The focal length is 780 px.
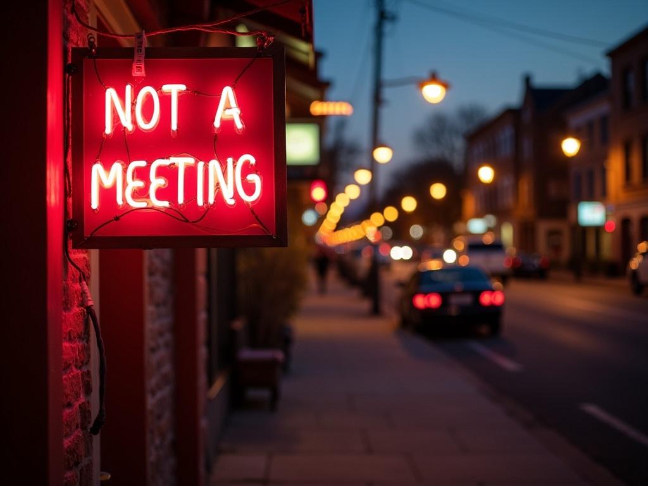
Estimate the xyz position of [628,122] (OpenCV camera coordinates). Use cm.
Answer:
(1501, -595, 3869)

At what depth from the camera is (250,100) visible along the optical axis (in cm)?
352

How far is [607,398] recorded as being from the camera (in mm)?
10125

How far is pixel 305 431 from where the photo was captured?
27.1ft

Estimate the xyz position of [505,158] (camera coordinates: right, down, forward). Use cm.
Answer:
(1486, -690, 6400)

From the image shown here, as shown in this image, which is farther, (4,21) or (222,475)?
(222,475)

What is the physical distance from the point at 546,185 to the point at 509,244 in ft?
27.9

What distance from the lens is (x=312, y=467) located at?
6.85 meters

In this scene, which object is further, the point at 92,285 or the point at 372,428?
the point at 372,428

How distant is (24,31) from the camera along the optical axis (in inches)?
105

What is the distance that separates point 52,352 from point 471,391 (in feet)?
28.2

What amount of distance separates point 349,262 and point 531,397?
28825mm

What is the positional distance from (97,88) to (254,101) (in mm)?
677

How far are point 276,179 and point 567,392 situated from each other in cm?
835

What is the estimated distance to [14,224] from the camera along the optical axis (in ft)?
8.63

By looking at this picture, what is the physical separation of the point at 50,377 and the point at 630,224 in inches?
1582

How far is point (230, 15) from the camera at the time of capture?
7.27 metres

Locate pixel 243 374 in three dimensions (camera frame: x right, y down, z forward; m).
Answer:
(-0.95, 1.55, 9.20)

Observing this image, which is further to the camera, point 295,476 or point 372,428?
point 372,428

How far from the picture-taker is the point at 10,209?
263 centimetres

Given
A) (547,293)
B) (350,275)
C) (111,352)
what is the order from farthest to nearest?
1. (350,275)
2. (547,293)
3. (111,352)

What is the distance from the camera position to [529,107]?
58406 millimetres

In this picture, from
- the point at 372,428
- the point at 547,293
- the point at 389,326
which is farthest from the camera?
the point at 547,293
